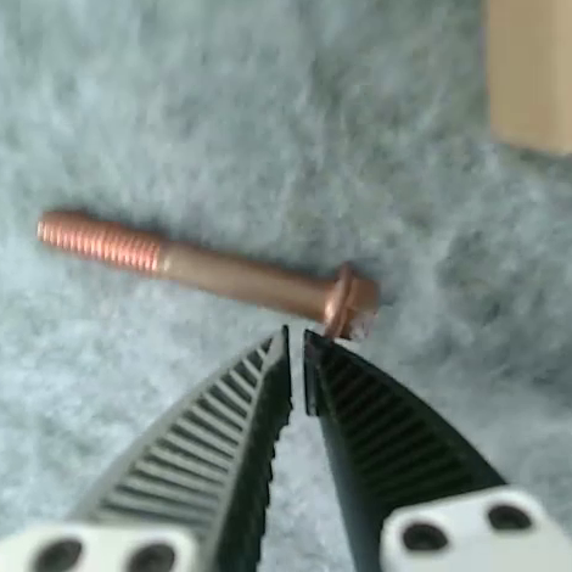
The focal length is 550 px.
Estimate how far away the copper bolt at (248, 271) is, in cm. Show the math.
True size ~ 7.2 cm
Edges: (59, 210), (373, 311)
Size in pixels = sqrt((373 - 59)**2 + (311 - 210)**2) = 330 px
Distance = focal length * true size / size in pixels = 550 * 7.2 / 330 = 12.0 cm
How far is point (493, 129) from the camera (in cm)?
11.4
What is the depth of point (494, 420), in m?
0.139
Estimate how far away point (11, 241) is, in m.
0.123
